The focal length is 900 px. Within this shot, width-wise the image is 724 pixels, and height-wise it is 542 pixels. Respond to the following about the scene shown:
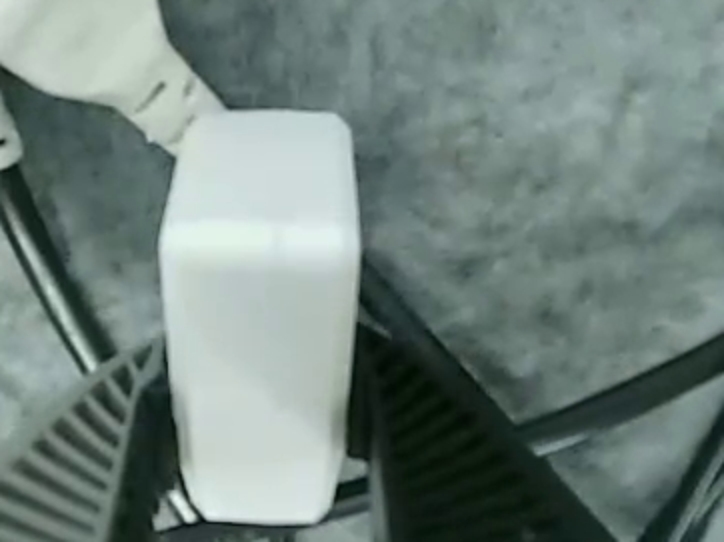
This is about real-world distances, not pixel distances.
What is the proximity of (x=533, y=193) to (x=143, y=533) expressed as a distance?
0.070 metres

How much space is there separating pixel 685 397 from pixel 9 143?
0.111 m

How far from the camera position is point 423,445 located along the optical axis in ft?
0.330

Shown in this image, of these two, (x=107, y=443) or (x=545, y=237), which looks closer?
(x=107, y=443)

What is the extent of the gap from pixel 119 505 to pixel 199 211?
0.031m

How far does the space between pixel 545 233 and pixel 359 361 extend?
36 millimetres

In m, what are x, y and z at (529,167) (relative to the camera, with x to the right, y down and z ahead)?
(0.023, -0.015, 0.127)

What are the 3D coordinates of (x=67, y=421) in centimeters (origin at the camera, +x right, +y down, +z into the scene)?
(-3.3, 1.7, 10.1)

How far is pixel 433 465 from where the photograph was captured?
0.320 feet

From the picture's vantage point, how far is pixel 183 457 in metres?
0.115

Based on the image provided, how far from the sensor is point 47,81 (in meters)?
0.102

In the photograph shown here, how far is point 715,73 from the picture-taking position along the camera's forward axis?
0.124 metres

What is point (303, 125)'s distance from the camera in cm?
11.0

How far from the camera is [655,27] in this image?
120mm

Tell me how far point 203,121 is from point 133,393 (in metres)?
0.034

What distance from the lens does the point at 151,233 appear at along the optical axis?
4.93 inches

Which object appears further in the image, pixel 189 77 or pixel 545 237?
pixel 545 237

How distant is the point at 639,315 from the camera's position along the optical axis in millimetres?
142

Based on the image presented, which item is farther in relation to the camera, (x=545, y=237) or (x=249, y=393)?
(x=545, y=237)

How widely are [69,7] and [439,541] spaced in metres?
0.068

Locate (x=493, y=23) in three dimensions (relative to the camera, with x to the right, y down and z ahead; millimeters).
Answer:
(17, -32, 117)
